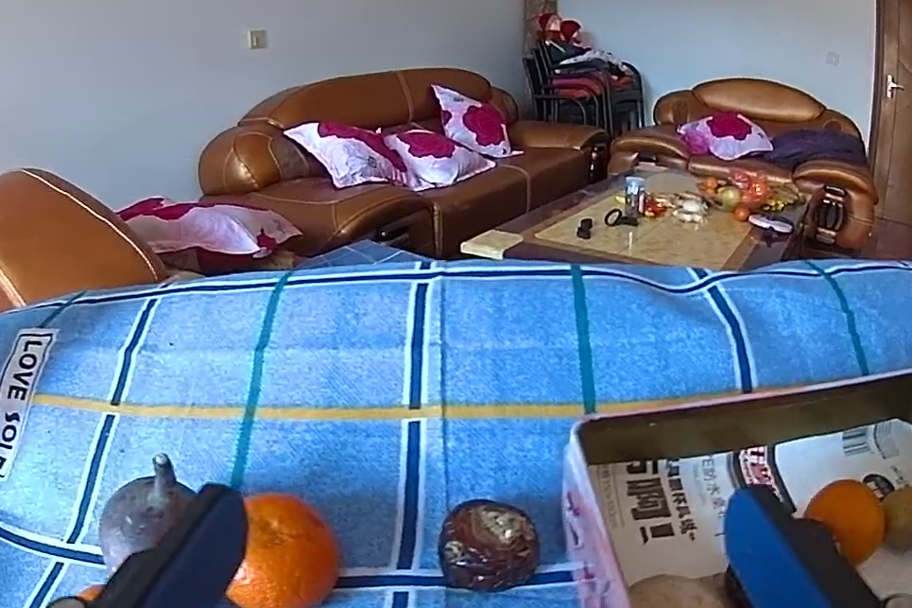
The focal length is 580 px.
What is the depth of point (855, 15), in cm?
290.4
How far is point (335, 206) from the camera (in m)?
1.861
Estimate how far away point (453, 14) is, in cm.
332.9
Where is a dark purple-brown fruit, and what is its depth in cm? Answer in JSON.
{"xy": [487, 546], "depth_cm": 19.1}
